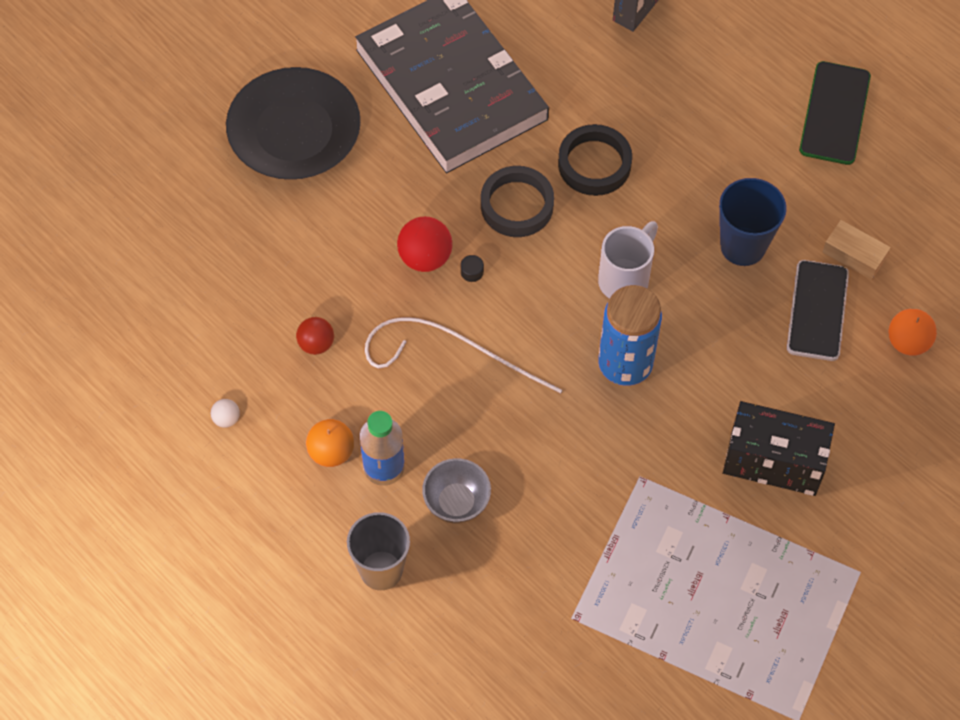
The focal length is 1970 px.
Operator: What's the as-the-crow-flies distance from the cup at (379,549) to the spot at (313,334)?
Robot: 0.30 metres
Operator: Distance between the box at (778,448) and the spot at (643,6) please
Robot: 0.72 metres
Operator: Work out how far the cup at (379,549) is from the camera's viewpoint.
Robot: 2.43 metres
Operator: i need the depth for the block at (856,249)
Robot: 2.61 metres
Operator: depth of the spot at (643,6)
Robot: 2.78 metres
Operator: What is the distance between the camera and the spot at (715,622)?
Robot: 2.40 metres
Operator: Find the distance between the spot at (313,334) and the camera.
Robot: 2.53 metres
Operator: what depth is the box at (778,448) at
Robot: 2.43 metres
